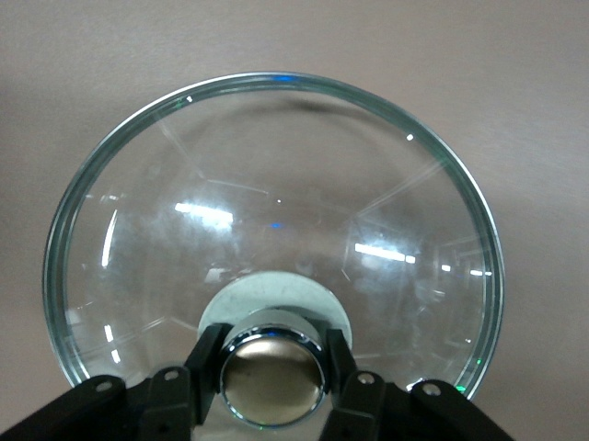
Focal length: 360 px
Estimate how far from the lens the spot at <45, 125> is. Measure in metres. 0.211
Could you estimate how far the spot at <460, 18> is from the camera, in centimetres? 19.7
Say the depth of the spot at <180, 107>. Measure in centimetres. 18.3
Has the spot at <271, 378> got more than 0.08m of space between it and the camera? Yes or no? yes
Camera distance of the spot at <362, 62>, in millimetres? 202
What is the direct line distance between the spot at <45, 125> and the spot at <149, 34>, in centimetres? 8.3
